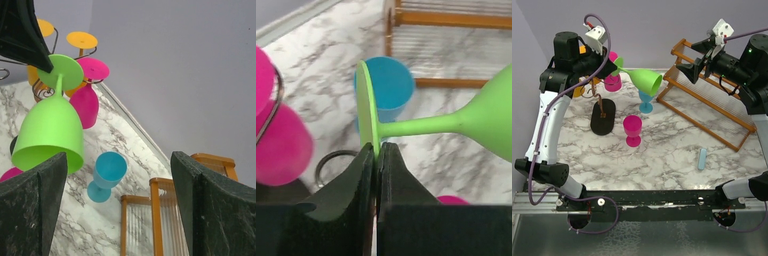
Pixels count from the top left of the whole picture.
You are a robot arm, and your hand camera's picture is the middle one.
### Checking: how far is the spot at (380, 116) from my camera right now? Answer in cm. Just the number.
43.1

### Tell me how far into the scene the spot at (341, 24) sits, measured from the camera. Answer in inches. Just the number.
25.1

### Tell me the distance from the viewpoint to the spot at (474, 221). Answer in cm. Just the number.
3.3

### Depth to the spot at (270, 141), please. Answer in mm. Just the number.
290

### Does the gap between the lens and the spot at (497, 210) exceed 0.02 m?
Yep.

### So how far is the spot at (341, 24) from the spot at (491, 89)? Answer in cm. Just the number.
53.1

